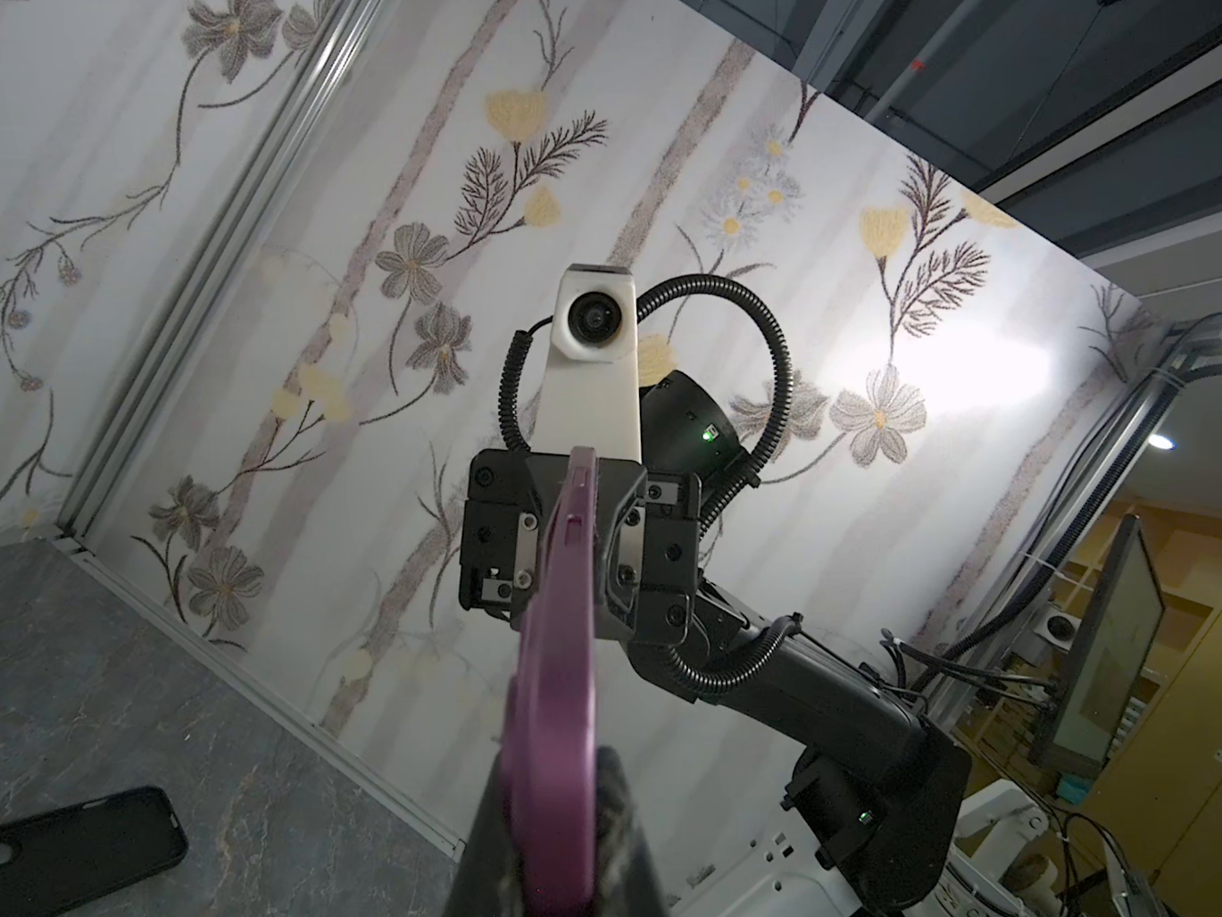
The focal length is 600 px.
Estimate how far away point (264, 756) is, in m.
0.646
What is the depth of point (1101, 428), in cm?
70.3
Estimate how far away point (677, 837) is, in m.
0.757
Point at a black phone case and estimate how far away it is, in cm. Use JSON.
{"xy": [78, 852], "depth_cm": 46.2}
